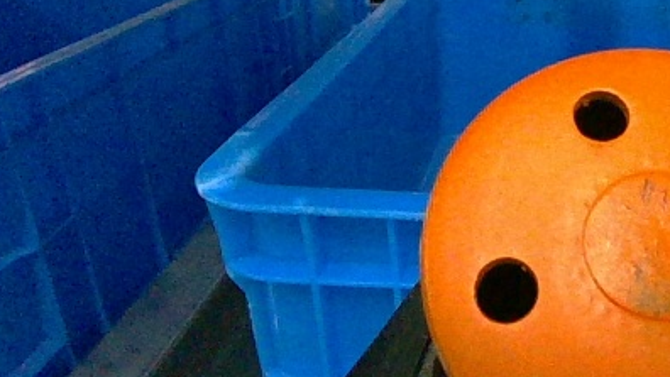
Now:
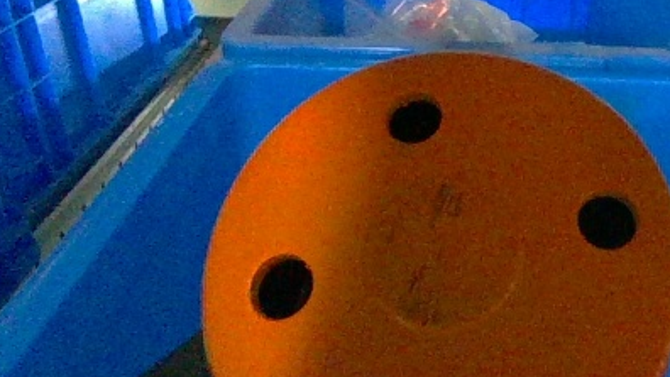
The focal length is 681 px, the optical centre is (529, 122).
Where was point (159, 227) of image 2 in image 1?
[408, 34]
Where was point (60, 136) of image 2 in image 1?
[297, 56]
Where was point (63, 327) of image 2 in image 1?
[382, 41]
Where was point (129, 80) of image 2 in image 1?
[331, 35]
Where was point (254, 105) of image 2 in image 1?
out of view
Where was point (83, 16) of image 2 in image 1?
out of view
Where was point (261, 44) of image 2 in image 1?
out of view
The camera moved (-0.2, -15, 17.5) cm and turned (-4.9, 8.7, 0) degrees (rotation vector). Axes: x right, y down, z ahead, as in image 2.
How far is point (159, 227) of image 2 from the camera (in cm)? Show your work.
In image 1: (408, 34)
Lens distortion: small
With the camera's turn undone = (408, 34) rotated by (4.9, -8.7, 0) degrees = (295, -31)
Shift in y = -31 - 227 = -258 px
Pixels from centre = -31 - 122 = -153 px
Depth = (focal length * move down - pixels from centre * move ahead) / shift = (681 * (-15) - (-153) * 17.5) / (-258) = (-10215 - (-2677.5)) / (-258) = -7537.5 / (-258) = 29.2 cm
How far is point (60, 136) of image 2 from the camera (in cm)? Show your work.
In image 1: (297, 56)
Lens distortion: small
With the camera's turn undone = (297, 56) rotated by (4.9, -8.7, 0) degrees = (170, -10)
Shift in y = -10 - 136 = -146 px
Pixels from centre = -10 - 122 = -132 px
Depth = (focal length * move down - pixels from centre * move ahead) / shift = (681 * (-15) - (-132) * 17.5) / (-146) = (-10215 - (-2310)) / (-146) = -7905 / (-146) = 54.1 cm
